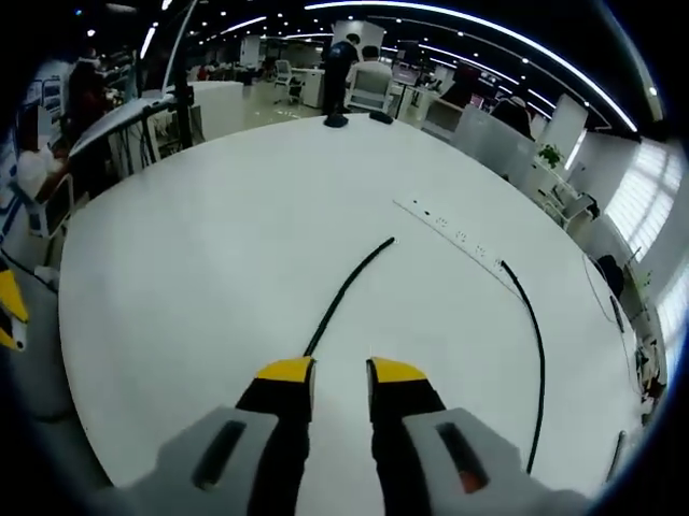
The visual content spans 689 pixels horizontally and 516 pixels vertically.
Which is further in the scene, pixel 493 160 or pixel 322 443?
pixel 493 160

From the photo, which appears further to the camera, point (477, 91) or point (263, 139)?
point (477, 91)

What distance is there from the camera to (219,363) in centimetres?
16.6

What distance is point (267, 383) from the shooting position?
0.253 feet

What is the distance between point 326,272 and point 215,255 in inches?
5.26

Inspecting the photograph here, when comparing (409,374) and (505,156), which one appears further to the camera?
(505,156)

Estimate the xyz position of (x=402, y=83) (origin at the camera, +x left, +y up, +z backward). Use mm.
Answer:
(-737, 2273, -2182)

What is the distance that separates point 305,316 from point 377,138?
1.874 feet

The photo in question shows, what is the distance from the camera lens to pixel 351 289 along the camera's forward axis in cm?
24.4

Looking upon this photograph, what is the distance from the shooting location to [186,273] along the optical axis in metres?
0.21

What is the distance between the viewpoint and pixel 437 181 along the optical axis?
47.4 cm

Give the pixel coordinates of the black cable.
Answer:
(350,282)

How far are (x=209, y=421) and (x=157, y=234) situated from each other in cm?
30.1

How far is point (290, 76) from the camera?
2.96 meters

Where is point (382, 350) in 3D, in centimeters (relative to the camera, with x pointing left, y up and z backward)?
(-3.7, -8.6, -20.4)

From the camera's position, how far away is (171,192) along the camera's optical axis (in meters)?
0.30

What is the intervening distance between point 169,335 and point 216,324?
56mm

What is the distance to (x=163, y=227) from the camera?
247 mm
